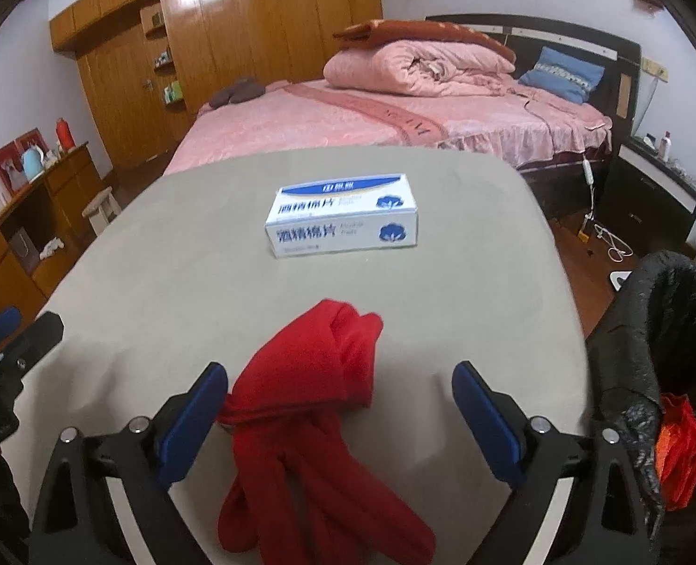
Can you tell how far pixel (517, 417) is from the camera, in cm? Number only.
7.0
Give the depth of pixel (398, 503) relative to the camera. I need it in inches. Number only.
3.4
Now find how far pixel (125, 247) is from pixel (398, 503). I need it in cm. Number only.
36.0
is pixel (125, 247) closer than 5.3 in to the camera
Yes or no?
no
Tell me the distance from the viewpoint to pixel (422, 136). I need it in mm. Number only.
624
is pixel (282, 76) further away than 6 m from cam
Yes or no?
no
